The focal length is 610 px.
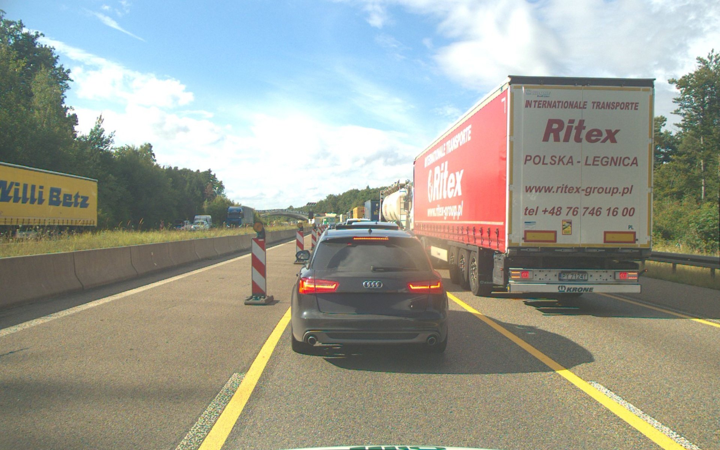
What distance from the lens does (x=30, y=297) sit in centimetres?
1115

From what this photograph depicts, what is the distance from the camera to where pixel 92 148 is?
7212 centimetres

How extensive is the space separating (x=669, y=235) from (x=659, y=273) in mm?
19638

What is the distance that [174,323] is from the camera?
361 inches

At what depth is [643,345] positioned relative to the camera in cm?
788

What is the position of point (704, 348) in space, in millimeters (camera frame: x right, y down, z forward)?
(4259, 1519, 7613)

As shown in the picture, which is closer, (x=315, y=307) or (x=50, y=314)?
(x=315, y=307)

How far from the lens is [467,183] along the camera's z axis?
1395 centimetres

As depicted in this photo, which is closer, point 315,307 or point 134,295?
point 315,307

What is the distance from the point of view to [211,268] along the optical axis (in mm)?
20074

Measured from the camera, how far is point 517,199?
10.4 m

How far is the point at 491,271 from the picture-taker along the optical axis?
12.6 meters

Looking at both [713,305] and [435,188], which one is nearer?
[713,305]

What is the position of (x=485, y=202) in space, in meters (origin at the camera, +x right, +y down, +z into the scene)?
(2.41, -0.36, 12.27)

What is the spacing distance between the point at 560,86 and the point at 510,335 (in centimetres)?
429

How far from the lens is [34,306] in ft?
36.0

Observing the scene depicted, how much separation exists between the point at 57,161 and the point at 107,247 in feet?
144

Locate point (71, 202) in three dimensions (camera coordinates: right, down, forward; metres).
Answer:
(-18.09, -1.12, 37.24)

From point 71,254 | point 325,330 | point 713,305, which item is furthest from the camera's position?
point 71,254

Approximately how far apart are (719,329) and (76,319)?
9.93 meters

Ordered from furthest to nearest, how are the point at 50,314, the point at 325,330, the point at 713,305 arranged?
1. the point at 713,305
2. the point at 50,314
3. the point at 325,330

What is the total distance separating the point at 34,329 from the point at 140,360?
2.77 meters

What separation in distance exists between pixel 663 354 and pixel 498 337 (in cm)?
202
